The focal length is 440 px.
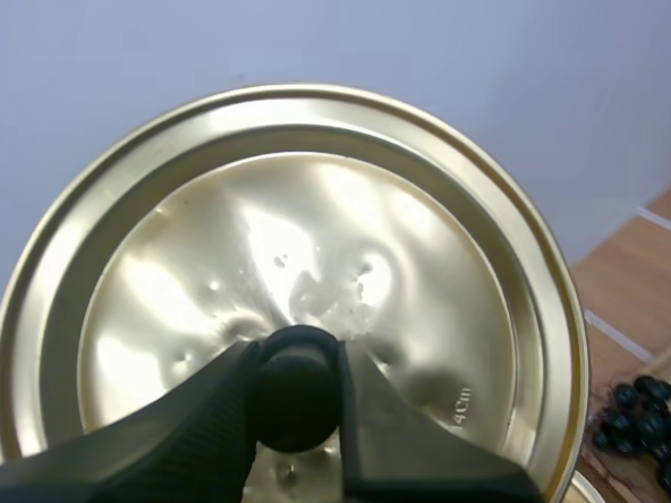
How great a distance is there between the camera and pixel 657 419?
1.478ft

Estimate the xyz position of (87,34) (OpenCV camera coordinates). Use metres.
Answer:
(-0.177, -0.155, 0.315)

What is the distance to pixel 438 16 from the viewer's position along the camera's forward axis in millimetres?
384

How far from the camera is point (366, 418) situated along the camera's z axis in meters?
0.074

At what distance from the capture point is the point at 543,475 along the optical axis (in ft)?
0.454

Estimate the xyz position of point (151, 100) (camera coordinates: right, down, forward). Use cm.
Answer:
(-14.6, -12.0, 35.0)

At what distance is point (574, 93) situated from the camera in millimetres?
475

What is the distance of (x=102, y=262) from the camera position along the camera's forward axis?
0.495ft

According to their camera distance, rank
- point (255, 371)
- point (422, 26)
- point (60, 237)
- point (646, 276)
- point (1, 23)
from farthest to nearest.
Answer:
point (646, 276) → point (422, 26) → point (1, 23) → point (60, 237) → point (255, 371)

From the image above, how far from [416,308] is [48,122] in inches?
12.96

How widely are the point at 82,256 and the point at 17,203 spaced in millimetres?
275

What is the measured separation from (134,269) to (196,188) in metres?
0.035

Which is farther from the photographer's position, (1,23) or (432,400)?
(1,23)

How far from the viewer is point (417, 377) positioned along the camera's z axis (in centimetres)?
14.6

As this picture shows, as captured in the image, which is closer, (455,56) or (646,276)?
(455,56)

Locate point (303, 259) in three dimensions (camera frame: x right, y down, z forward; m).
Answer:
(-0.011, 0.003, 0.151)

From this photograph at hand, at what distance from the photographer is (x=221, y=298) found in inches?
5.88

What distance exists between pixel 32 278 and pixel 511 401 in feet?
0.537

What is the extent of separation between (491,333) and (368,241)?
0.174ft

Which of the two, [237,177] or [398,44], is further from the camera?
[398,44]

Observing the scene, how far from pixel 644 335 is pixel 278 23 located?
546 mm

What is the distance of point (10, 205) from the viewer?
1.167ft

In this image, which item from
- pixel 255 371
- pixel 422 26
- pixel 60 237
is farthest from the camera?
pixel 422 26
